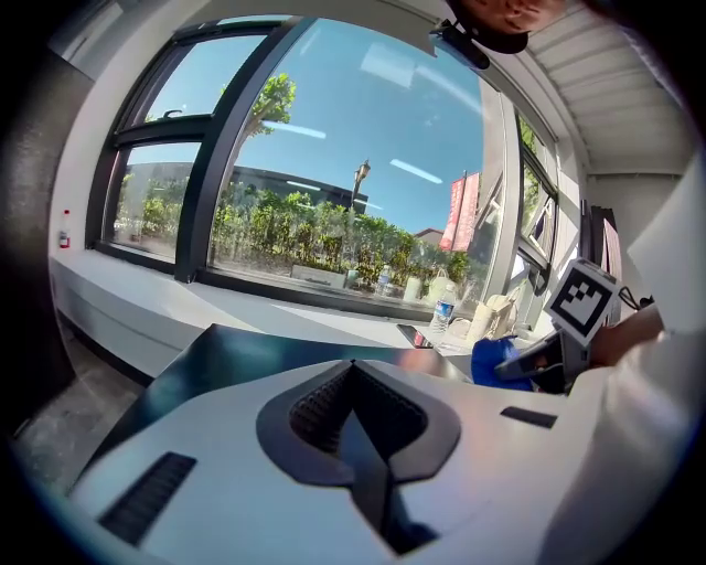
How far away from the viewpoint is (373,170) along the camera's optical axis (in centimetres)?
71.3

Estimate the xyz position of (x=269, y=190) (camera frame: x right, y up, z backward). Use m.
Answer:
(-0.352, 0.388, -0.629)

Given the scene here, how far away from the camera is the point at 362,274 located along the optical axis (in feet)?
2.647

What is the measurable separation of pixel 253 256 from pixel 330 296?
38.4cm

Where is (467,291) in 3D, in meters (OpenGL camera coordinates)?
(0.785, -0.079, -1.007)

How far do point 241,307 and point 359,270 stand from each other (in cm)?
52.3

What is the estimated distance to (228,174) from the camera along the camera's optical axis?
565 mm

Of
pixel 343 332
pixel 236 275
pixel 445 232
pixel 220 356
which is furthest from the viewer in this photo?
pixel 445 232

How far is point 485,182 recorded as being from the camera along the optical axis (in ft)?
2.929

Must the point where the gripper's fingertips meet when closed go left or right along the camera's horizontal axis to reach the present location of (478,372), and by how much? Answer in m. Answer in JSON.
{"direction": "right", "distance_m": 0.195}

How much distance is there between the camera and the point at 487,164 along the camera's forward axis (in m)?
0.872

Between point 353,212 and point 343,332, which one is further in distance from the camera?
point 353,212

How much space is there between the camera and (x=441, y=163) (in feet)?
2.586

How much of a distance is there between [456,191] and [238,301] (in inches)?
48.69

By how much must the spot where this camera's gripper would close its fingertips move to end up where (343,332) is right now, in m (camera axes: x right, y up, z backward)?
(-0.034, -0.116, -0.415)

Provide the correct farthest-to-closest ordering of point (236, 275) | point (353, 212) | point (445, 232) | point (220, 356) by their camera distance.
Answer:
point (445, 232) → point (353, 212) → point (236, 275) → point (220, 356)

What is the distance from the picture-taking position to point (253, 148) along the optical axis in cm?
56.3

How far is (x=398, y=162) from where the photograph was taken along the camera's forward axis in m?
0.732

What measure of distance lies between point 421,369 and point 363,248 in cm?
61.6

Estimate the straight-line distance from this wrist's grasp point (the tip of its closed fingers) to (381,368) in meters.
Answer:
0.019

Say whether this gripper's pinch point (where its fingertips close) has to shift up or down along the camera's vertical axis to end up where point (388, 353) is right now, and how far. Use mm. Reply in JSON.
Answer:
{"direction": "down", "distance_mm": 78}

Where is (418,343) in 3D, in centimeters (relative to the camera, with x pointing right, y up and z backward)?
(23.4, -22.2, -54.2)

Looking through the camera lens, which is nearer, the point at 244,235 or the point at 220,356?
the point at 220,356

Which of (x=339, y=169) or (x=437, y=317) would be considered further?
(x=339, y=169)

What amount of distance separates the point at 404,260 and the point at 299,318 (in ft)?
1.941

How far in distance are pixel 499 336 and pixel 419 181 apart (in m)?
0.932

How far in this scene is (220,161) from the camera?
486 mm
